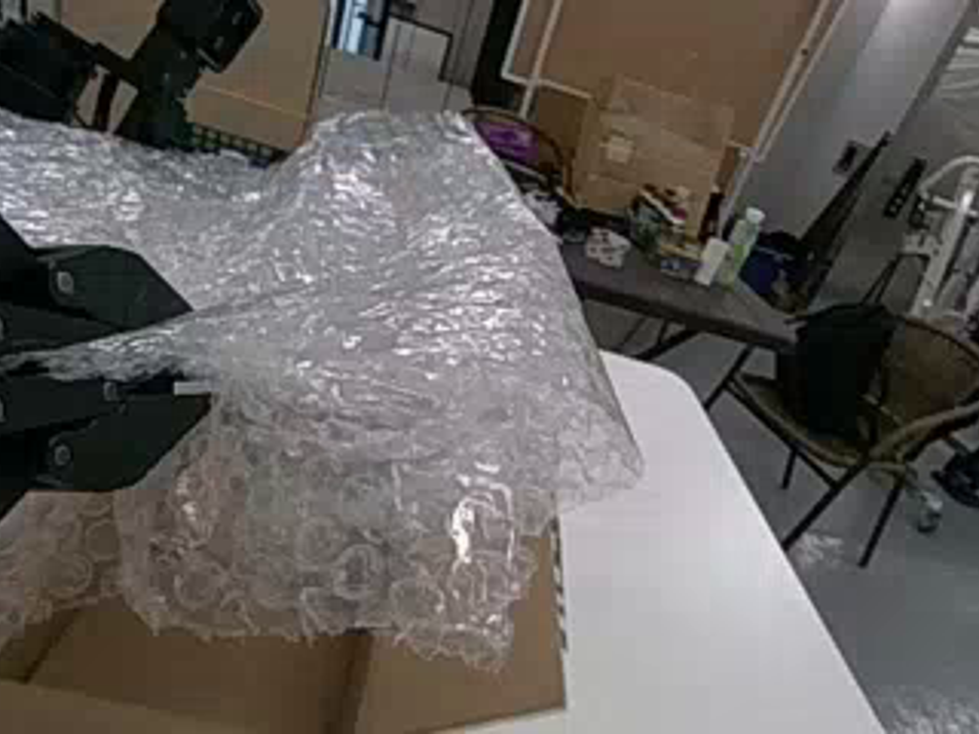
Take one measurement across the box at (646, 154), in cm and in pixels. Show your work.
Actual size ~ 37.9 cm
Edges: (579, 135), (718, 174)
Size in the image = sqrt((718 - 579)**2 + (174 - 135)**2) = 144 px
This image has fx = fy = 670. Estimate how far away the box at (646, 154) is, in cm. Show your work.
Depth = focal length * actual size / size in the image = 670 * 37.9 / 144 = 176.3 cm
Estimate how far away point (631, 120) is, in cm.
169.1
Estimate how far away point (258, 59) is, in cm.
274.4
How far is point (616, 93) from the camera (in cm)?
168.1
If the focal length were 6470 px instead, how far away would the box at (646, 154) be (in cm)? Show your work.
Depth = focal length * actual size / size in the image = 6470 * 37.9 / 144 = 1702.9 cm
